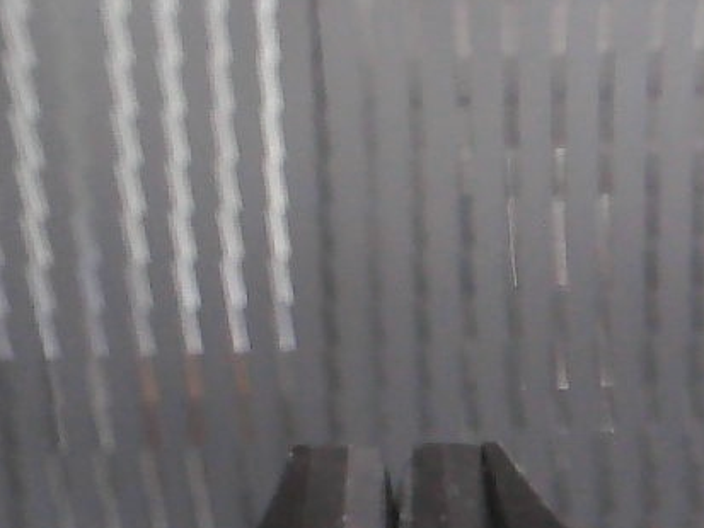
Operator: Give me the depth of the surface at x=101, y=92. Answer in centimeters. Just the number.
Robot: 28.4
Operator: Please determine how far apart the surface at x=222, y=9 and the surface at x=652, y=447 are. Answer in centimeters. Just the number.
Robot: 21.1
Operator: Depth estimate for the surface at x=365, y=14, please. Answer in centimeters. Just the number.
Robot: 28.0
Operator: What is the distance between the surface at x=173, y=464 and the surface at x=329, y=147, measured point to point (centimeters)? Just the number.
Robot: 12.3
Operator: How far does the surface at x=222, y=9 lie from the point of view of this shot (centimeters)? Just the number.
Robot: 28.0
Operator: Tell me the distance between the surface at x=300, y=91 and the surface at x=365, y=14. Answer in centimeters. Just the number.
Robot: 3.3
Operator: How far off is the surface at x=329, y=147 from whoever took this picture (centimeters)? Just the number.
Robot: 28.5
